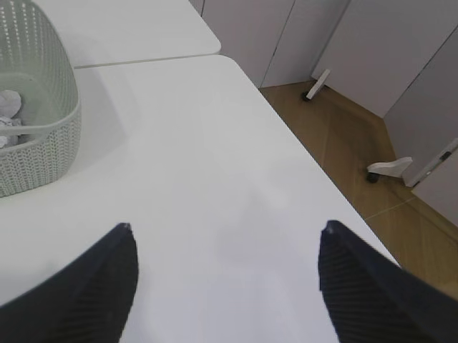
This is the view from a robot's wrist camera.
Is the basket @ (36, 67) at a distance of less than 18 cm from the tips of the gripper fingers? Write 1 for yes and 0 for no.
0

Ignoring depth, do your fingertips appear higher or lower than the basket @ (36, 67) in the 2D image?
lower

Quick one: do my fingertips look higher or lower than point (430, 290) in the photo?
higher

